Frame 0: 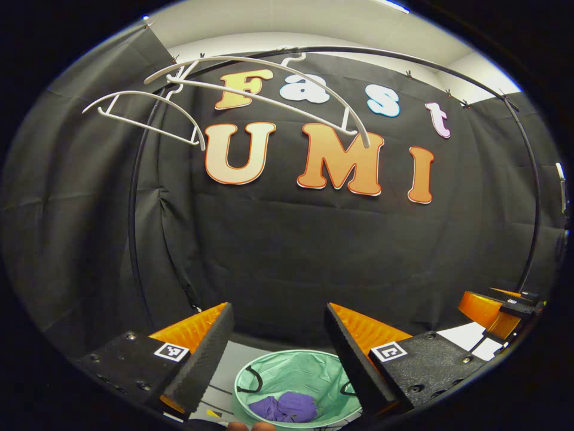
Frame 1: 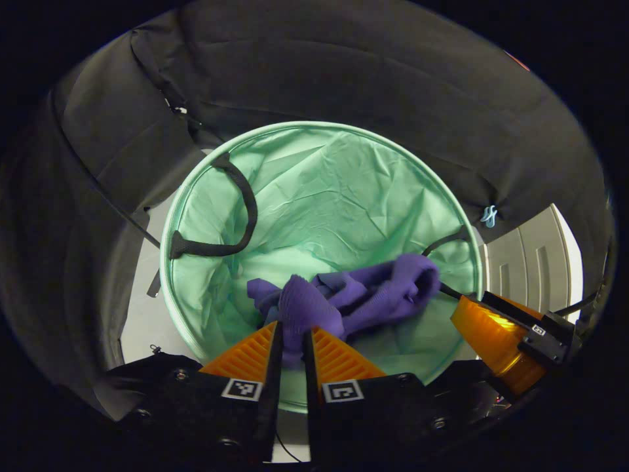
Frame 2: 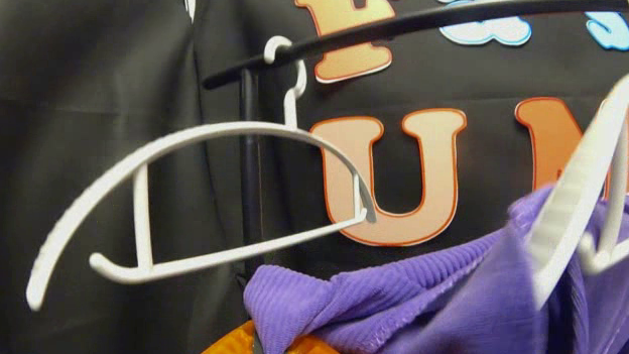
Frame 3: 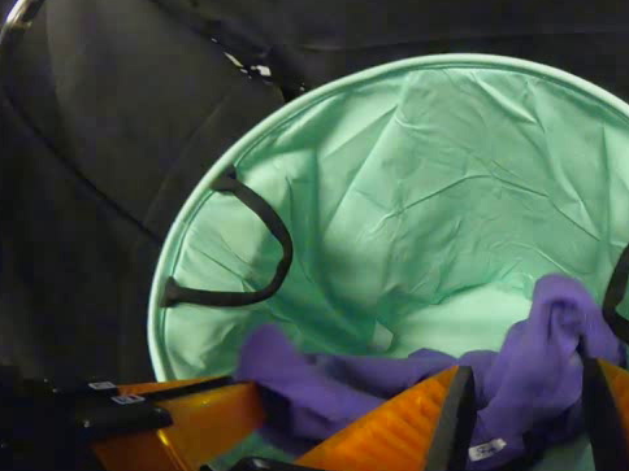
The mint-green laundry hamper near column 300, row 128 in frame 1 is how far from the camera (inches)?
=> The depth of the mint-green laundry hamper near column 300, row 128 in frame 1 is 9.4 in.
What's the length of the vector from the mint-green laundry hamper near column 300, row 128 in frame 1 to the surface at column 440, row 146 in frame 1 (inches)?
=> Taking depth into account, the mint-green laundry hamper near column 300, row 128 in frame 1 and the surface at column 440, row 146 in frame 1 are 25.6 in apart.
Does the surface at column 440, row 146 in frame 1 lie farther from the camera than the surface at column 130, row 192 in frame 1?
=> Yes
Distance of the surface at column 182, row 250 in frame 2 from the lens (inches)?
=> The surface at column 182, row 250 in frame 2 sits 21.7 in from the camera.
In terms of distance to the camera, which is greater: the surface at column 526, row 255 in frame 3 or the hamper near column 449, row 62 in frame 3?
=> Of the surface at column 526, row 255 in frame 3 and the hamper near column 449, row 62 in frame 3, the one sitting further away is the surface at column 526, row 255 in frame 3.
